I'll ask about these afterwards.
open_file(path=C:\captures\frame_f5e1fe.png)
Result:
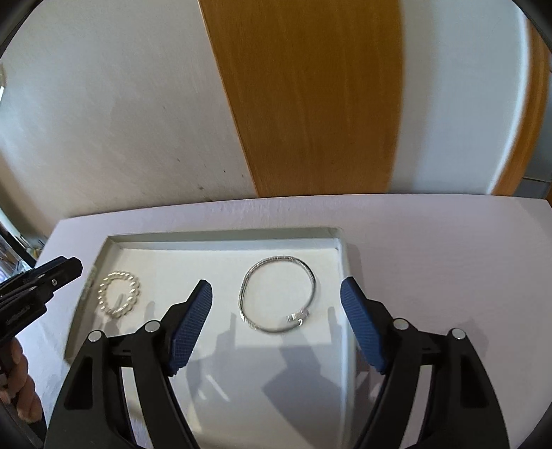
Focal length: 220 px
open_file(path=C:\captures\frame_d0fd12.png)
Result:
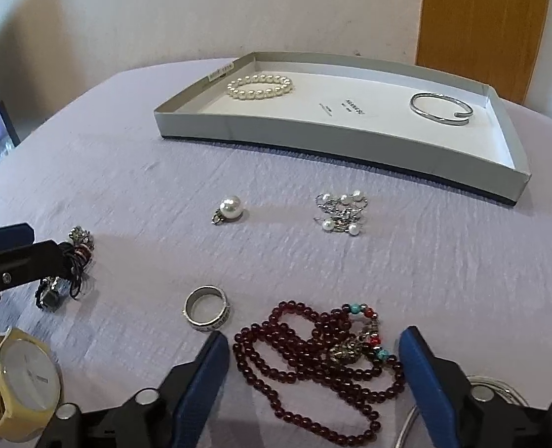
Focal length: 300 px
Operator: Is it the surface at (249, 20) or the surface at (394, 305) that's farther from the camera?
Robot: The surface at (249, 20), I'd say.
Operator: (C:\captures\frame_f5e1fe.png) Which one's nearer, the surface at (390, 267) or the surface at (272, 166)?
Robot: That would be the surface at (390, 267).
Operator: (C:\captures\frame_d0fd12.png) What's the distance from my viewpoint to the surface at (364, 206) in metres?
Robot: It's about 0.172 m away.
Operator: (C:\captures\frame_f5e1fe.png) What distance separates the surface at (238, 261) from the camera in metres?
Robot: Looks like 0.210 m.
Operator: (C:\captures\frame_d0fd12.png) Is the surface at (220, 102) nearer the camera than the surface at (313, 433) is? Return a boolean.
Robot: false
